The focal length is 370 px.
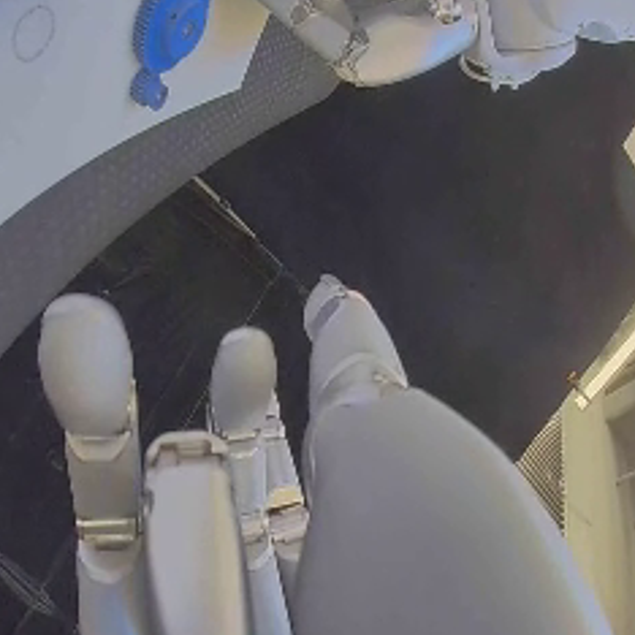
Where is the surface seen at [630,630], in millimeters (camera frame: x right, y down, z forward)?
(1923, 1428, 1339)

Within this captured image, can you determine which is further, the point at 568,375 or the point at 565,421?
the point at 565,421

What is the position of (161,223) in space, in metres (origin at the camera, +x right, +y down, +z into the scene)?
(-0.379, -0.194, 0.874)

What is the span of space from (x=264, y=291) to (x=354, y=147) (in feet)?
1.25

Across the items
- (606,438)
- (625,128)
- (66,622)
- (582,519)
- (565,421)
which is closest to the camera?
(66,622)

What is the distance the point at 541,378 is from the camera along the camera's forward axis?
996mm

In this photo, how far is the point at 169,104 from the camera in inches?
11.39

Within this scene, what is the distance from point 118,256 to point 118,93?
64.9 cm

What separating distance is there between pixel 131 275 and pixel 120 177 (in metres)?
0.58

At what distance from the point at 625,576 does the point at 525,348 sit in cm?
191.9

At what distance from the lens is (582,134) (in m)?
0.85

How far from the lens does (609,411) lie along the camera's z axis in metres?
2.44

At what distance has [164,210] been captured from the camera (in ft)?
2.90

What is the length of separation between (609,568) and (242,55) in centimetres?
252.8

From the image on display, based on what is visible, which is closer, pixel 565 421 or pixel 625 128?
pixel 625 128

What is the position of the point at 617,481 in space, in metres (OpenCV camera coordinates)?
(2.283, 0.884, 2.072)

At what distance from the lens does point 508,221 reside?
932 millimetres

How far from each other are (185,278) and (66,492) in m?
0.47

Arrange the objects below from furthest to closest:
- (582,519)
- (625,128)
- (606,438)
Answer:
1. (606,438)
2. (582,519)
3. (625,128)

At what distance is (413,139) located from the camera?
0.92 m

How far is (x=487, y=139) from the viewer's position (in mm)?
900

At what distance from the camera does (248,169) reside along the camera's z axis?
0.97 metres

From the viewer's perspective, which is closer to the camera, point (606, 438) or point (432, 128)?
point (432, 128)
